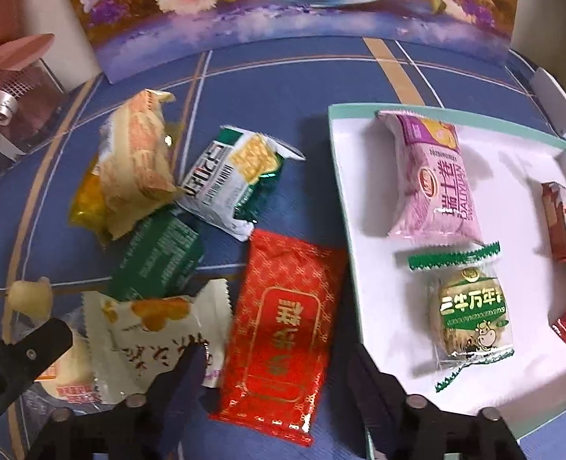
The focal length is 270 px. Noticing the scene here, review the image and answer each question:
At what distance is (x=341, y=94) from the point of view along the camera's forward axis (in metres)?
0.225

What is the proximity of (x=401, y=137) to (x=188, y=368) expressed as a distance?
0.174 m

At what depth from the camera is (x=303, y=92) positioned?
0.756 ft

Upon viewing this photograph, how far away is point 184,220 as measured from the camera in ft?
0.513

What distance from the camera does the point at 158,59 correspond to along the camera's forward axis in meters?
0.290

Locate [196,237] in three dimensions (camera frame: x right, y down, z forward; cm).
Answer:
(-4.9, 0.4, 14.8)

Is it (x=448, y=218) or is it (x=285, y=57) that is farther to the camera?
(x=285, y=57)

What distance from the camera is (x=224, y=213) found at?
0.515 ft

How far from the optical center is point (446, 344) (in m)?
0.114

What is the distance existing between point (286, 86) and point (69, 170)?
252 mm

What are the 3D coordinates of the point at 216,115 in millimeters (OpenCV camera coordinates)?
(-58, -107, 229)

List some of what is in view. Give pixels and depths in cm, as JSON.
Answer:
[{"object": "pink packet", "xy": [438, 184], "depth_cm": 13.6}, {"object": "white tray", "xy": [358, 211], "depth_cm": 17.0}, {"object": "red packet", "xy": [287, 322], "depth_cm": 13.9}, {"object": "round biscuit packet", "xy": [473, 313], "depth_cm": 11.6}]

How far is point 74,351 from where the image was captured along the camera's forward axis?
120mm

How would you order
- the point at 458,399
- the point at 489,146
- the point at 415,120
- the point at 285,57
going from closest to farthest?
the point at 458,399
the point at 415,120
the point at 489,146
the point at 285,57

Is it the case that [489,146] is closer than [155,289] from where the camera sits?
No

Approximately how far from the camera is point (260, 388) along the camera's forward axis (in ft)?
0.405

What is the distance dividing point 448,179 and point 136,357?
7.88 inches

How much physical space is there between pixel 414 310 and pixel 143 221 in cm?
17.4
